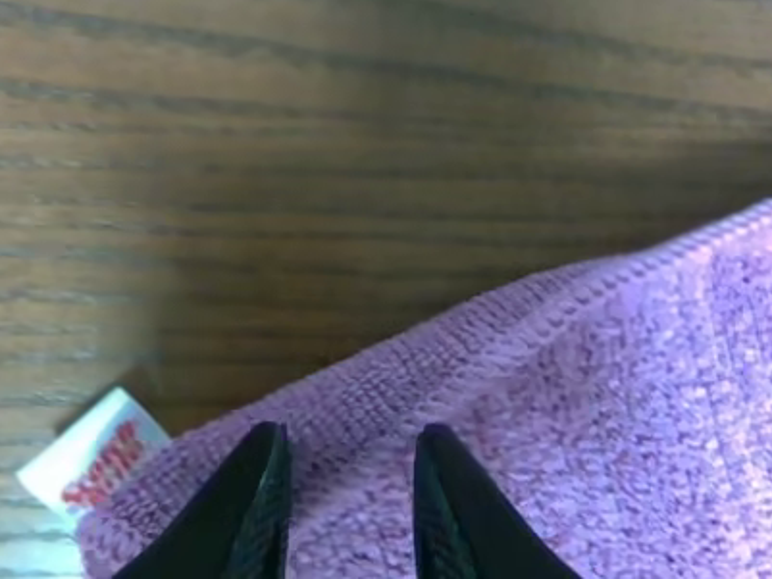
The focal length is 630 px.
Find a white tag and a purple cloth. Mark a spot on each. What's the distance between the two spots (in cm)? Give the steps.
White tag: pixel (83, 466), depth ≈ 11.0 cm
Purple cloth: pixel (695, 389), depth ≈ 12.0 cm
Gap across the image ≈ 11.5 cm
Depth gap = 12.0 - 11.0 = 1.0 cm
Straight-line distance = √(gap across the image² + depth gap²) = √(11.5² + 1.0²) = 11.5 cm
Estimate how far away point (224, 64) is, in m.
0.120
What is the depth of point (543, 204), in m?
0.125
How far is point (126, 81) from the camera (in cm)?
11.7
